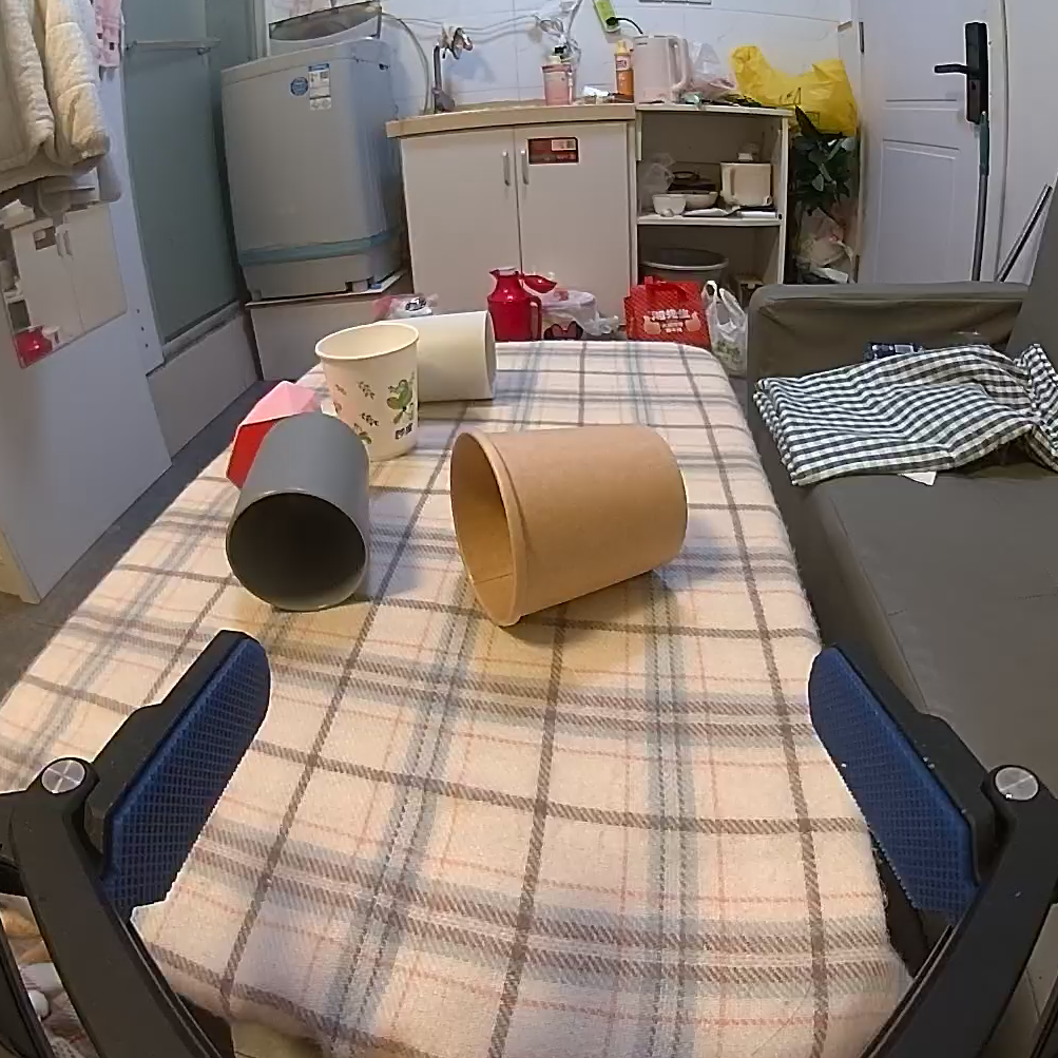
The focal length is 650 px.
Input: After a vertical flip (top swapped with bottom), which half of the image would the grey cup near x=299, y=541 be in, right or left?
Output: Left.
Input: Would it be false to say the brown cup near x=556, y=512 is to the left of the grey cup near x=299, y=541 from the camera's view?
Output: Yes.
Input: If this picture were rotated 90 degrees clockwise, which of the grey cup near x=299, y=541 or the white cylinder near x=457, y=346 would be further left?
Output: The grey cup.
